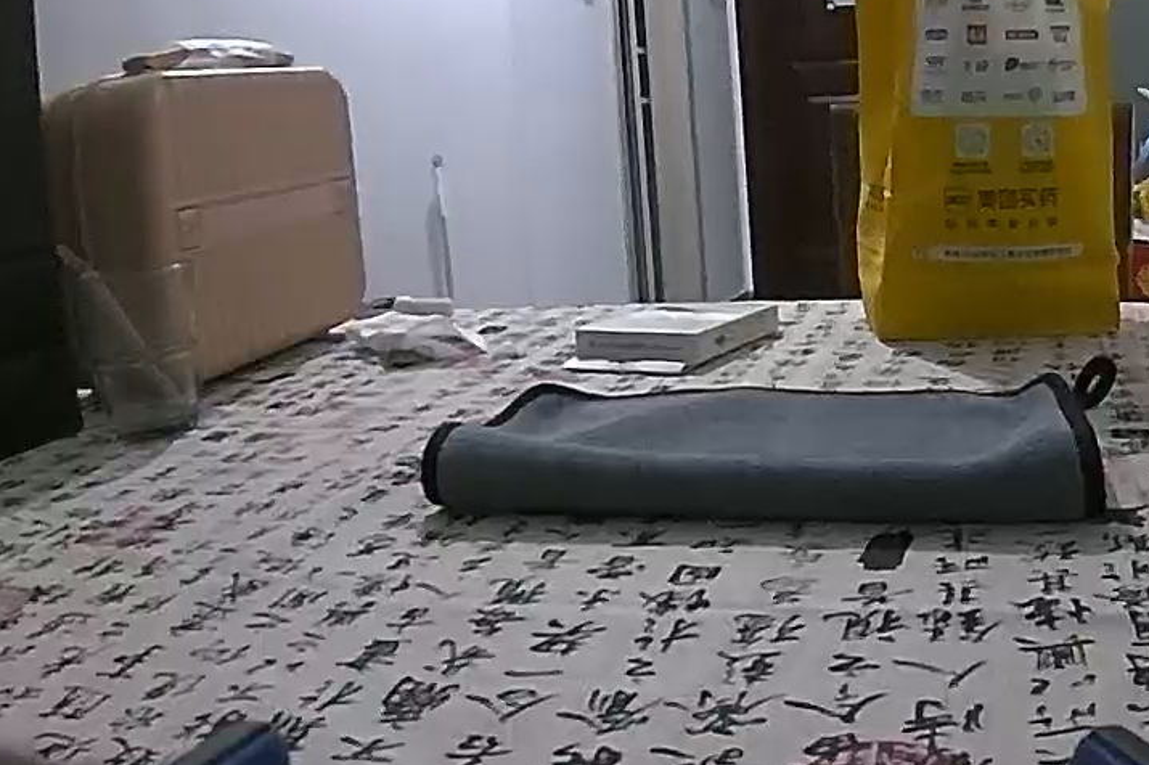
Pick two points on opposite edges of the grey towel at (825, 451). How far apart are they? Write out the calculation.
Real size: about 28.6 cm
Opposite edges: (422, 471), (1095, 438)
Size in pixels = sqrt((1095 - 422)^2 + (471 - 438)^2) = 674 px
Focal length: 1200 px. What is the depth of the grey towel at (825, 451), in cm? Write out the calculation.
Distance = focal length * real size / size in pixels = 1200 * 28.6 / 674 = 50.9 cm
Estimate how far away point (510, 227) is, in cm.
320.9
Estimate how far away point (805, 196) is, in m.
5.056
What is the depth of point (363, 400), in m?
0.753
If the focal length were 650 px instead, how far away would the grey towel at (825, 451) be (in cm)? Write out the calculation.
Distance = focal length * real size / size in pixels = 650 * 28.6 / 674 = 27.6 cm
